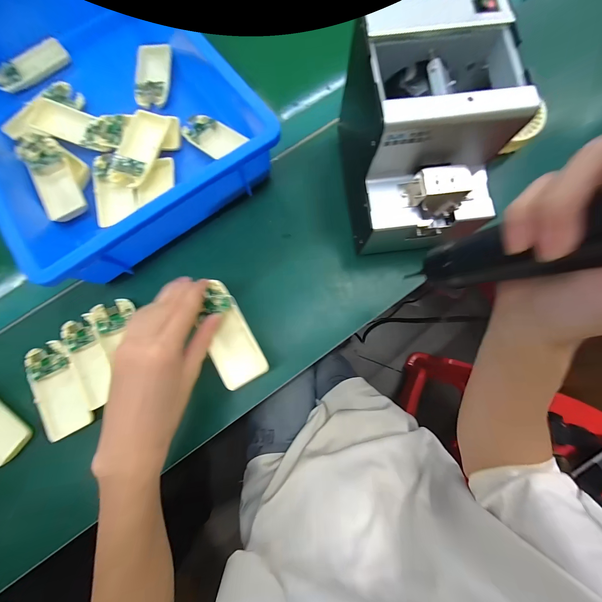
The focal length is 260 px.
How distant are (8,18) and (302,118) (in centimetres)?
47.1

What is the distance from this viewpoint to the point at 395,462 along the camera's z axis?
385mm

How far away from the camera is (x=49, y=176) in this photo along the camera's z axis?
339 millimetres

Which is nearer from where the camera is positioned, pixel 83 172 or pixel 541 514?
pixel 541 514

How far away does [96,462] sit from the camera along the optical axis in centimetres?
20.5

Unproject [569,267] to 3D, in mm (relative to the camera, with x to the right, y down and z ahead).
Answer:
(139, -17, 136)

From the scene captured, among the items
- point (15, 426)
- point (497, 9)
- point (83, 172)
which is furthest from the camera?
point (83, 172)

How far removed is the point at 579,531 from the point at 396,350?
85.9 centimetres

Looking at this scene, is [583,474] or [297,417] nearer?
[297,417]

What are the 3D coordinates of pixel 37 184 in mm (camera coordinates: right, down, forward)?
(-328, -145, 329)

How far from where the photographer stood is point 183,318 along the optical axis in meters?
0.225

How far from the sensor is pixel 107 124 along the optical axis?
34.4cm

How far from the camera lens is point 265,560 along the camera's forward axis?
0.983 feet

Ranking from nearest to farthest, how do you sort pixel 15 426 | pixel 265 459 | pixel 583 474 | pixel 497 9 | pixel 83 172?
pixel 497 9, pixel 15 426, pixel 83 172, pixel 265 459, pixel 583 474

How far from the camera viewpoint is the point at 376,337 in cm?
105.9

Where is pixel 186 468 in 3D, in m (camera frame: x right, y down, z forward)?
(-0.183, 0.269, 0.424)

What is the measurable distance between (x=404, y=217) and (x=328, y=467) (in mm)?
346

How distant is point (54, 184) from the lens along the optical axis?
33.9 cm

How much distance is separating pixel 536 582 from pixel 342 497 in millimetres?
198

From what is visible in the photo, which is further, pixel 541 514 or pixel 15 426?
pixel 15 426

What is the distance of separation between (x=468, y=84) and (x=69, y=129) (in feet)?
1.588

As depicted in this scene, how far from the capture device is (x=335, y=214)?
1.108 feet

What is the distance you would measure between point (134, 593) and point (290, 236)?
37.8 centimetres
